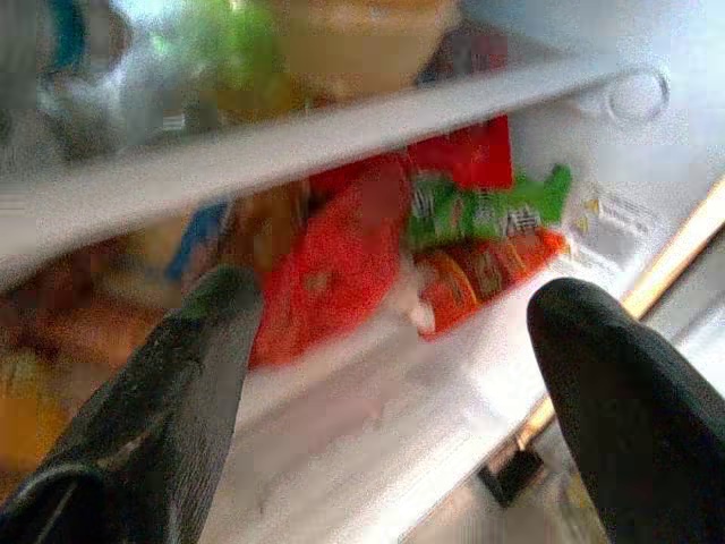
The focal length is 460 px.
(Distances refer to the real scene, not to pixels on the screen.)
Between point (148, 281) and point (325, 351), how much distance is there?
144 mm

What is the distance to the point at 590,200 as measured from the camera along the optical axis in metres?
0.46

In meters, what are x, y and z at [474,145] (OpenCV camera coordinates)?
(0.087, -0.103, 0.377)

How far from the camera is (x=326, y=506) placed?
0.55 m

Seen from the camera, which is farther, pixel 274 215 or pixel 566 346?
pixel 274 215

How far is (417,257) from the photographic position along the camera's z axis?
407 mm

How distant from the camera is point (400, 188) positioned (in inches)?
14.26

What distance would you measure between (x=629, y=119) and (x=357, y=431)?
46.6 cm

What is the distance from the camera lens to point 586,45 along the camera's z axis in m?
0.40

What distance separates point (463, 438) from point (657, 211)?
38.5 cm

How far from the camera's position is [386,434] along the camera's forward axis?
620mm

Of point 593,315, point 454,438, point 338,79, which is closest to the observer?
point 593,315

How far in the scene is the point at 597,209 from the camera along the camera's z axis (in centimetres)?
46.2

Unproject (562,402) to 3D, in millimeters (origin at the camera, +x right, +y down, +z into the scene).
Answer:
(39, 26, 91)

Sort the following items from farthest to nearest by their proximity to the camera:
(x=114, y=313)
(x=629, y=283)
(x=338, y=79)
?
(x=629, y=283)
(x=114, y=313)
(x=338, y=79)

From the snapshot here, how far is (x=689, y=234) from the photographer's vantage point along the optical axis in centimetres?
41.4

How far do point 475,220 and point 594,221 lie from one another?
5.42 inches

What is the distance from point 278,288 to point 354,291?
0.06 m

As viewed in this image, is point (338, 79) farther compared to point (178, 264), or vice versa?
point (178, 264)

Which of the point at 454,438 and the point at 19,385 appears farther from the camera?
the point at 454,438

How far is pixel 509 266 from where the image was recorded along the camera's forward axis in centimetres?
46.3

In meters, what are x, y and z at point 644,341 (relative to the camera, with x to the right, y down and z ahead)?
(0.044, 0.011, 0.072)

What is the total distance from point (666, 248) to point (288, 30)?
39.7cm
